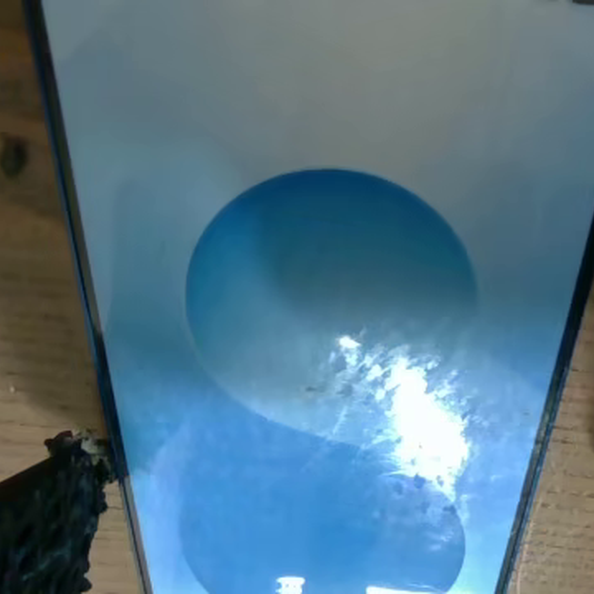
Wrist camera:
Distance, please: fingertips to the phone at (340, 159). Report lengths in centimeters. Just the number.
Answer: 6
